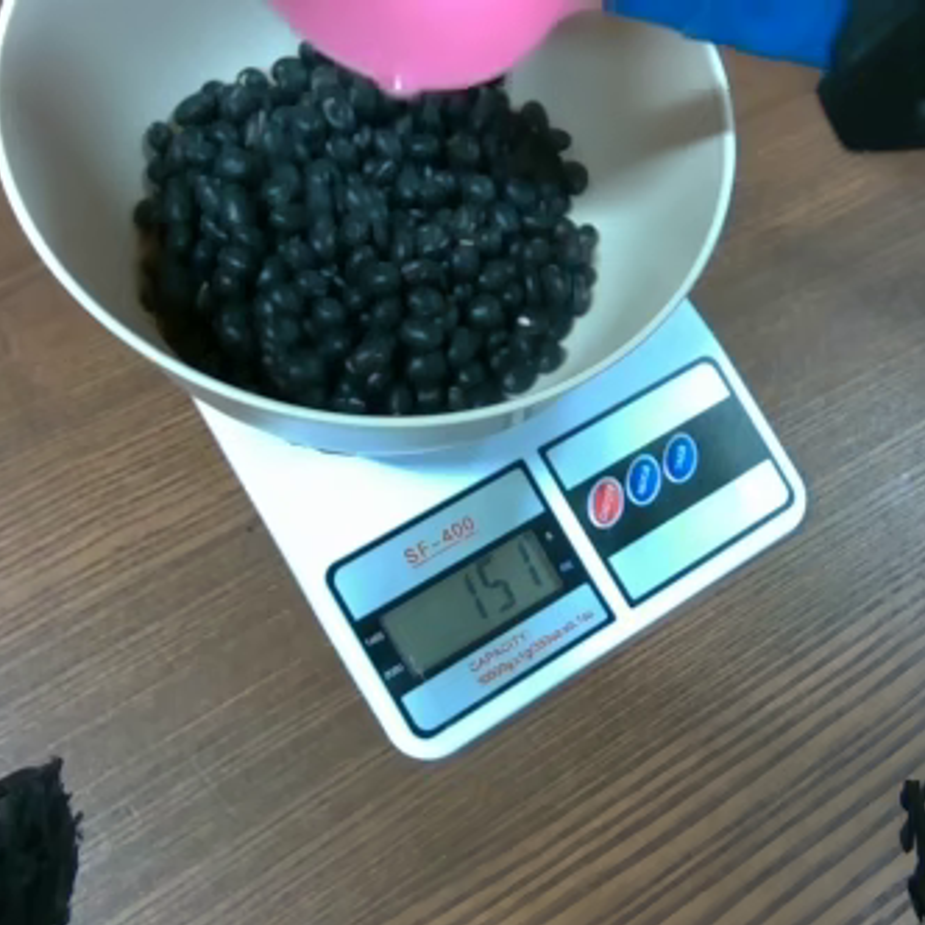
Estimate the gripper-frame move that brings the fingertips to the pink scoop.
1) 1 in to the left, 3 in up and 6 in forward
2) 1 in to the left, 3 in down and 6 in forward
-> 1
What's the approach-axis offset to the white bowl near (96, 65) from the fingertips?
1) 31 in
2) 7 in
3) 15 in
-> 2
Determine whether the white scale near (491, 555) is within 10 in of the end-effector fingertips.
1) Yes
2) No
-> 1
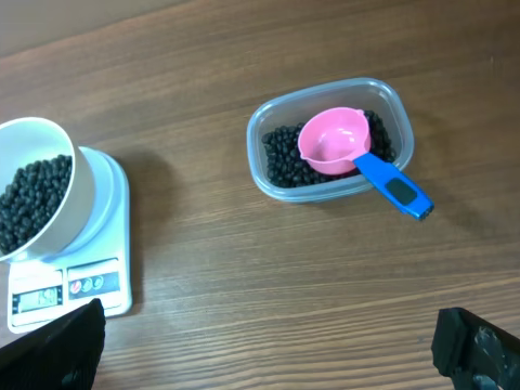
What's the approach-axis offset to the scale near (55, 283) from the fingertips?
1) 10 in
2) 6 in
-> 1
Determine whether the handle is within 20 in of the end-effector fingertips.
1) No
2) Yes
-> 2
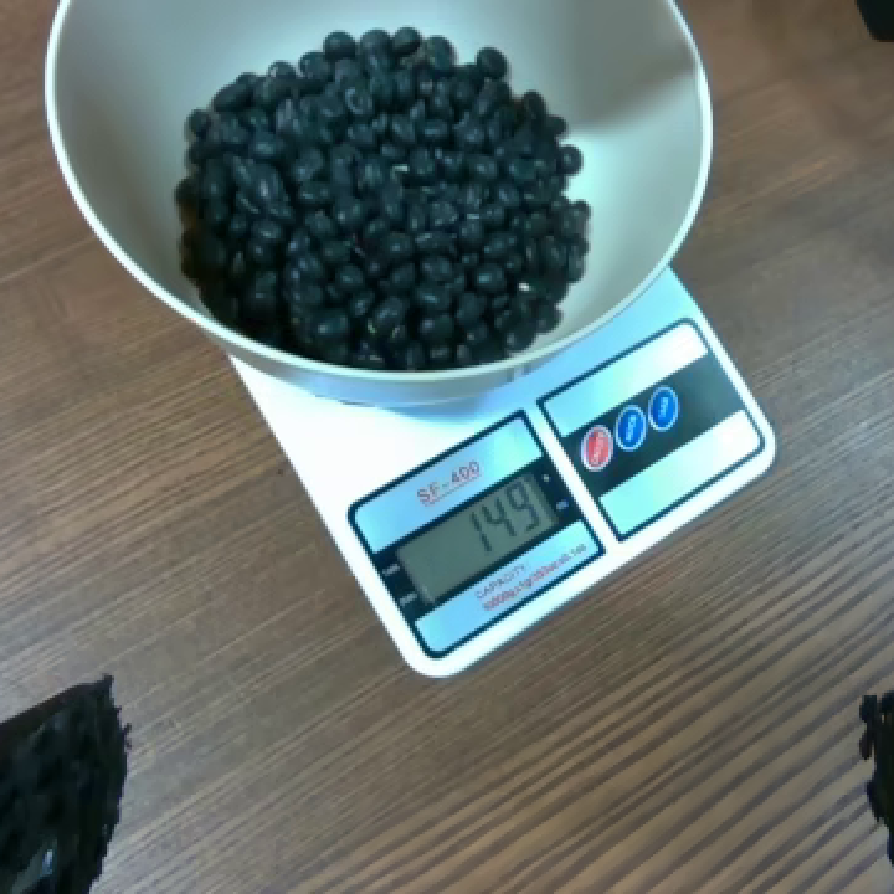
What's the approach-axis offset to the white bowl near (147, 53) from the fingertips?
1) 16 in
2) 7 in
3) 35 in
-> 2
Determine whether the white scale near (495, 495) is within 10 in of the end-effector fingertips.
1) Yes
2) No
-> 1
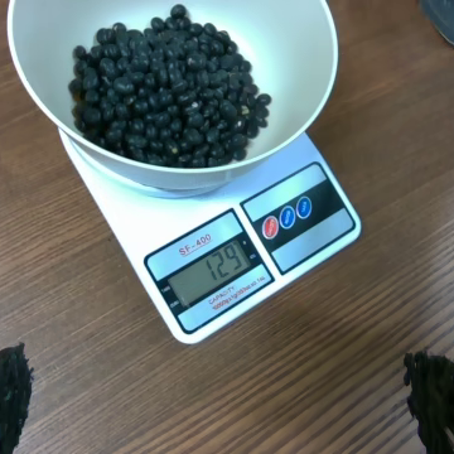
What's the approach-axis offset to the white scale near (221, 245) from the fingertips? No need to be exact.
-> 6 in
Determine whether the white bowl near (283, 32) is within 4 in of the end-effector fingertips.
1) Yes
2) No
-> 2
